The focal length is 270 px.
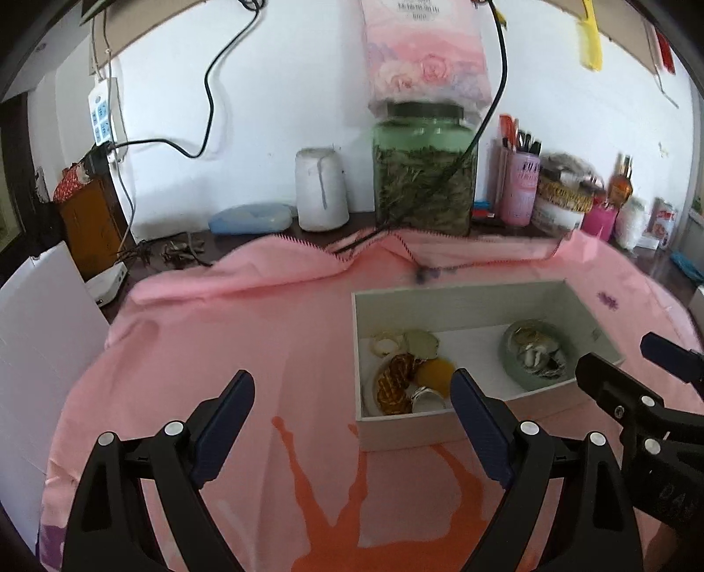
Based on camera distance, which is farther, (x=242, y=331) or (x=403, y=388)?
(x=242, y=331)

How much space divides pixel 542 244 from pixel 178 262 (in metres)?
0.53

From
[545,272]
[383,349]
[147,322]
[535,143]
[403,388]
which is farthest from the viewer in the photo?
[535,143]

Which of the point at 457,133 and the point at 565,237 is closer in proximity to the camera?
the point at 457,133

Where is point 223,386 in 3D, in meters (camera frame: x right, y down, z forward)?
(-0.099, 0.066, 0.182)

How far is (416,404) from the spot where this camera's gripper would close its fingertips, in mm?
51

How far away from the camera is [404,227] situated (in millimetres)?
290

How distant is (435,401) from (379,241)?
7.28 inches

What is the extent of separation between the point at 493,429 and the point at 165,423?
8.37 inches

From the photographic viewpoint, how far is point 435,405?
0.15 metres

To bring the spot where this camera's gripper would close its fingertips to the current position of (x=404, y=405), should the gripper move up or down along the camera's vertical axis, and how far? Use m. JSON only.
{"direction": "down", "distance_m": 0.028}

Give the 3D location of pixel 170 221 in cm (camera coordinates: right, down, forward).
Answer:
(-36.2, -15.4, 43.4)

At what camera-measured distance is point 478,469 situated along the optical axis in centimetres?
12.4

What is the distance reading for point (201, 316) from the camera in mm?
246

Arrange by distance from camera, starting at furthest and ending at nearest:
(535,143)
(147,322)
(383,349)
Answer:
1. (535,143)
2. (147,322)
3. (383,349)

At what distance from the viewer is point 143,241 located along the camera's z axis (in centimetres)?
43.9

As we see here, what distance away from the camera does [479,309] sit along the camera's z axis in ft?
0.64

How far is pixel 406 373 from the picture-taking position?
0.17 metres

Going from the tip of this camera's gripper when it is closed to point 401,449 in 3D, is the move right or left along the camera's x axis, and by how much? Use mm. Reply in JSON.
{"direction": "right", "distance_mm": 29}

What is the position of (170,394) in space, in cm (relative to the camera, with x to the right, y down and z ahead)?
(-14.9, 7.8, 17.4)

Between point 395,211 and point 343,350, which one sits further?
point 395,211

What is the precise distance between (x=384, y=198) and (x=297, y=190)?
0.434 ft

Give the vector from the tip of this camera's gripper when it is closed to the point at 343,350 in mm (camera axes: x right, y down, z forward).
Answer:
(-7, 4, 74)

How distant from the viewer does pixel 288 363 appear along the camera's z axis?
0.649 feet

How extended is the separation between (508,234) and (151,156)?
62.5 centimetres

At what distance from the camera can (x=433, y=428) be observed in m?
0.12

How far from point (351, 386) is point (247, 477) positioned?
3.71 inches
